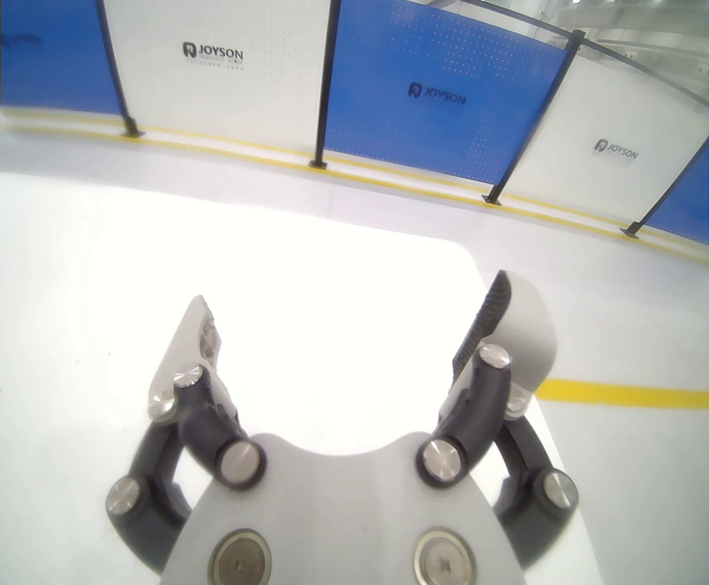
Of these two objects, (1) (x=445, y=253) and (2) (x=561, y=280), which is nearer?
(1) (x=445, y=253)

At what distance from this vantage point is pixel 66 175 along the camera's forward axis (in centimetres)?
146.0

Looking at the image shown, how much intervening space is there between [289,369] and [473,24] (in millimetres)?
2100

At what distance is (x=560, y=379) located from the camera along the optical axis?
110.9 centimetres

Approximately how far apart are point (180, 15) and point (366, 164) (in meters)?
1.461

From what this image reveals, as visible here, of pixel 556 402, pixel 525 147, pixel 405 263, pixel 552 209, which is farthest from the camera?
pixel 552 209

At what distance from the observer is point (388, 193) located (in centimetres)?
190.7

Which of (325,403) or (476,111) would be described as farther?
(476,111)

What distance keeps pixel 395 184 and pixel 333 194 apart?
0.539 meters

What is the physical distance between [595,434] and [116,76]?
3336 millimetres

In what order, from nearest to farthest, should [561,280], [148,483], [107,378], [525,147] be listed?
[148,483] → [107,378] → [561,280] → [525,147]

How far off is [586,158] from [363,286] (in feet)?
8.290

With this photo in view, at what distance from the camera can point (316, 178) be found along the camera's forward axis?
1883 mm

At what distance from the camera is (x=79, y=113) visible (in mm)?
1834

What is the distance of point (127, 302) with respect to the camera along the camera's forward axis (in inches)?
9.98

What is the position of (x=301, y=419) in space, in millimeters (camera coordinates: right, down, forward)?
(-37, 106, 205)

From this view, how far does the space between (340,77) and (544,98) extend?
134.1 cm

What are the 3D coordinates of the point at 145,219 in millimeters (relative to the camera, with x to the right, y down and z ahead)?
(-273, -85, 349)

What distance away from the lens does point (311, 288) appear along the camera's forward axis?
1.007 feet

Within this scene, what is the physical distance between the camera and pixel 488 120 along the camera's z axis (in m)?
1.761

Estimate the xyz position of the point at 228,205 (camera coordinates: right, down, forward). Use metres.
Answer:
(-0.182, -0.115, 0.399)

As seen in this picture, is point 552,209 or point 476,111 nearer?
point 476,111

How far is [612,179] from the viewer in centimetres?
194.7
